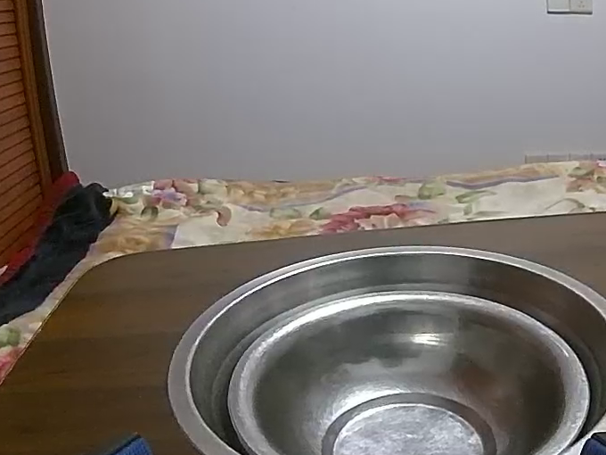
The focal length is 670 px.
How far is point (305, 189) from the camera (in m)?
1.603
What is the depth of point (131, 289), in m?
0.499
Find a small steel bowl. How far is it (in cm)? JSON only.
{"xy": [372, 390], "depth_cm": 29.5}
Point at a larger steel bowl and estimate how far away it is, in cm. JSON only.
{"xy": [589, 326], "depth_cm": 26.0}
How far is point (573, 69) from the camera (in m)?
2.217
